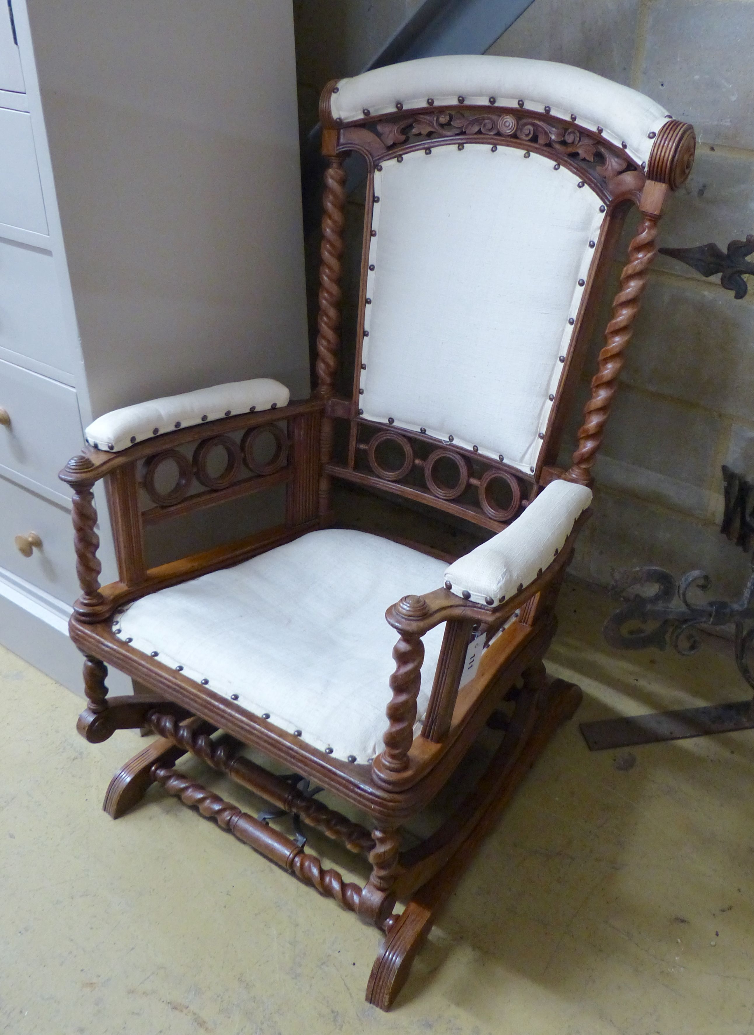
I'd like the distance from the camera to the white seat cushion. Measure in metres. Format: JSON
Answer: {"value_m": 1.62}
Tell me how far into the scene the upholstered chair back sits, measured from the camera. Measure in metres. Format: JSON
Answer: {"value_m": 1.67}
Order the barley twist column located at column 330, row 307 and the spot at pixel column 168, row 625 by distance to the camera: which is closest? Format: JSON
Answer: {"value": "spot at pixel column 168, row 625"}
